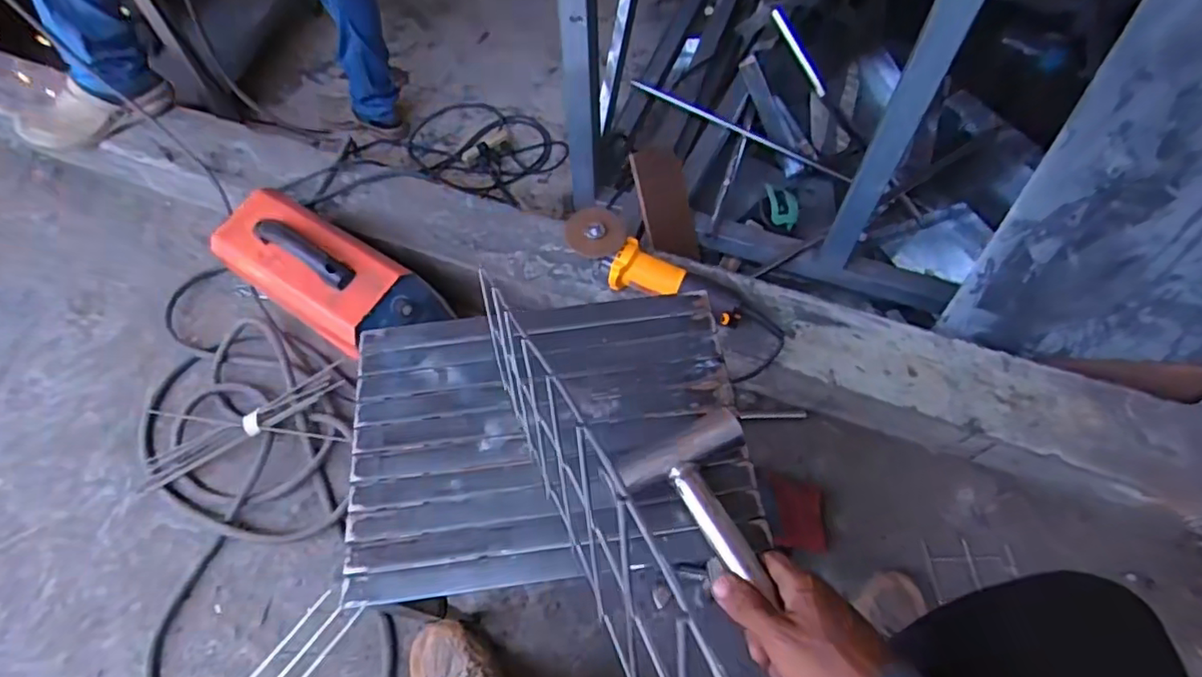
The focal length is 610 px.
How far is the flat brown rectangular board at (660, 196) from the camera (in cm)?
121.7
